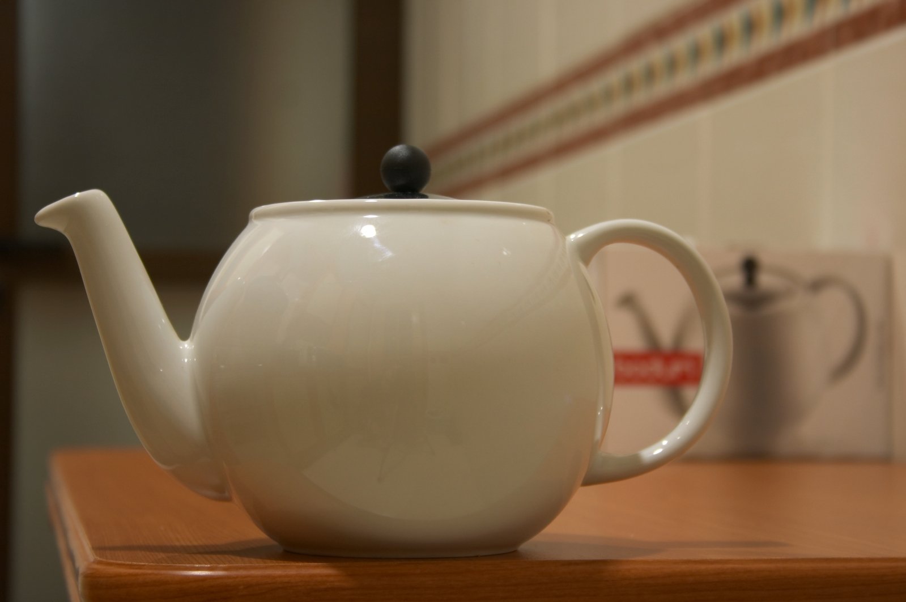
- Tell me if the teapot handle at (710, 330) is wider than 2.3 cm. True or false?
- True.
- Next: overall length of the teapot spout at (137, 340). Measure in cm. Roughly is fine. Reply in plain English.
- I'd put the teapot spout at (137, 340) at 12 cm.
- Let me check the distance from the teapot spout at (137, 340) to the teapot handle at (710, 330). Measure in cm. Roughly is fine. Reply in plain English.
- Estimated: 21 cm.
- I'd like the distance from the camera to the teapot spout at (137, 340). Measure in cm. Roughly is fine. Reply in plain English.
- Roughly 59 cm.
